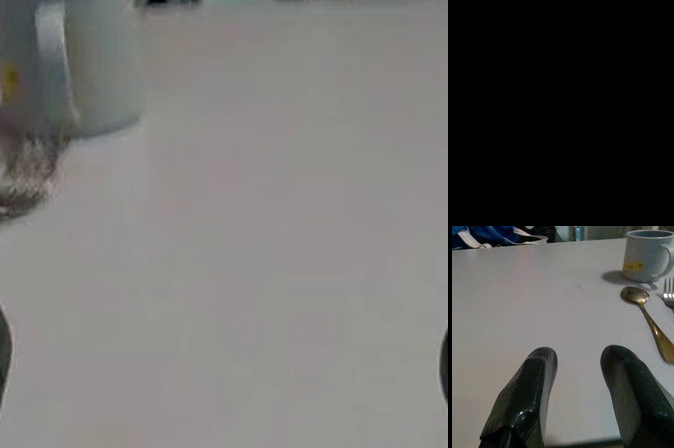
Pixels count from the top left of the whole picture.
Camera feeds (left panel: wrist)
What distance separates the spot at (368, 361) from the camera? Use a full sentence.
The z-distance from the camera to the spot at (368, 361) is 19.4 centimeters.
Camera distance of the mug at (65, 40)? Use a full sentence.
From the lens, the mug at (65, 40) is about 34.9 centimeters away.
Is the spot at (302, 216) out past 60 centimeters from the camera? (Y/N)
N
